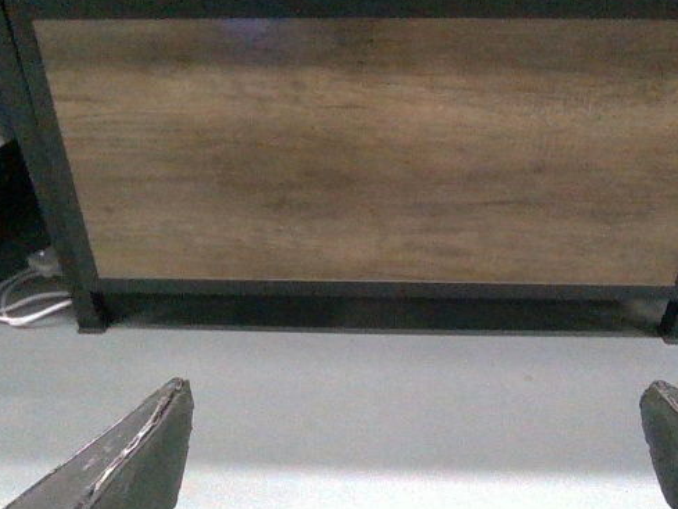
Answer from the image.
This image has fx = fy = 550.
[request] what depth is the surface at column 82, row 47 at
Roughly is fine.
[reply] From the lens, the surface at column 82, row 47 is about 749 mm away.
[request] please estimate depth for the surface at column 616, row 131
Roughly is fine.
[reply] The camera sees the surface at column 616, row 131 at a depth of 744 mm.
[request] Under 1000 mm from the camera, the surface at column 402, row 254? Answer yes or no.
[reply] Yes.
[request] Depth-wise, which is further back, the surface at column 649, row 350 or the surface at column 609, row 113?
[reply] From the camera's viewpoint, the farther of the surface at column 649, row 350 and the surface at column 609, row 113 is the surface at column 649, row 350.
